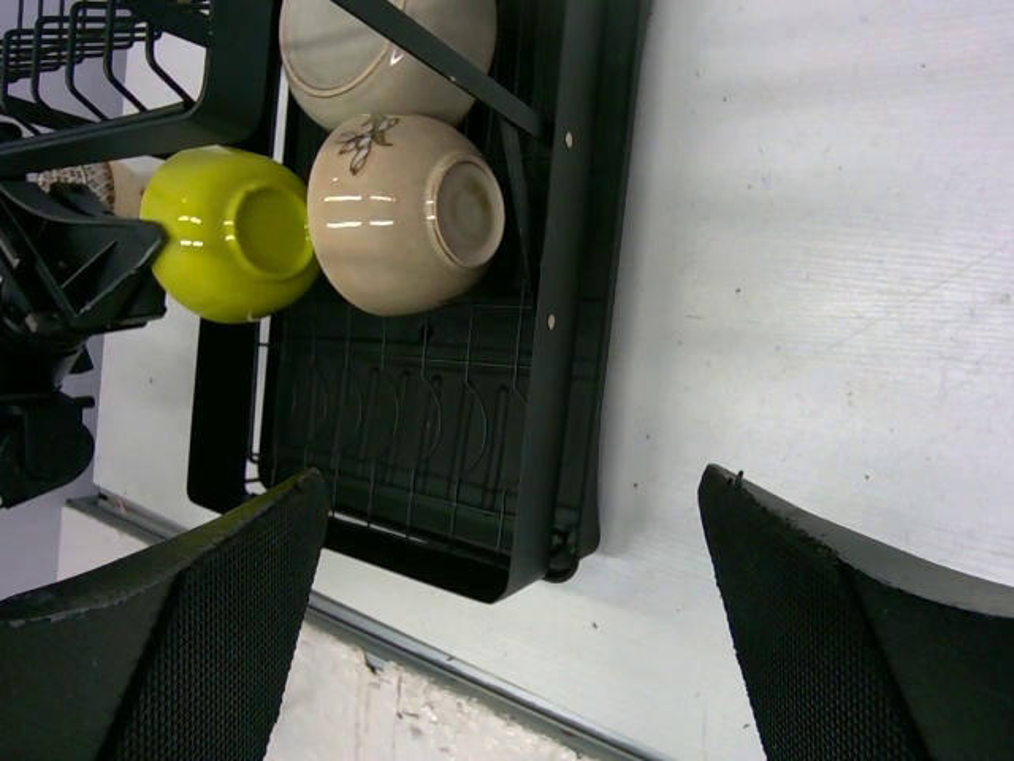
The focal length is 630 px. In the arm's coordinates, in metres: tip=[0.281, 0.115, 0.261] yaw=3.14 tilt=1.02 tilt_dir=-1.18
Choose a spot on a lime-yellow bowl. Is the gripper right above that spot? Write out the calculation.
Lime-yellow bowl: at (238, 260)
Going straight down, the gripper lands at: (745, 430)
Gap right in the image ≈ -0.251 m
Gap up in the image ≈ 0.099 m
Image right, in the arm's axes = (cos(yaw), sin(yaw)) = (cos(3.14), sin(3.14)) = (-1.000, 0.002)
Image up, in the arm's axes = (-sin(yaw), cos(yaw)) = (-0.002, -1.000)
Move = gap right × image right + gap up × image up = -0.251 × (-1.000, 0.002) + 0.099 × (-0.002, -1.000) = (0.251, -0.100) m
Target = tip + move = (0.281, 0.115) + (0.251, -0.100) = (0.532, 0.015) m
Distance to move = √(0.251² + (-0.100)²) = 0.270 m
Lined up (within 0.02 m)? 0.270 ≥ 0.02, so no
